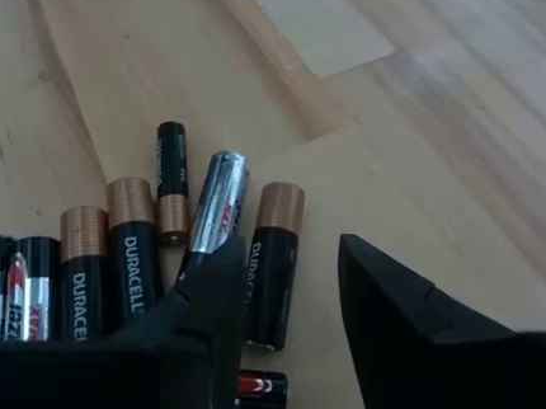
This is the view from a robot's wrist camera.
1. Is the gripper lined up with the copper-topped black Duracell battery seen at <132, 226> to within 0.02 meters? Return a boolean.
false
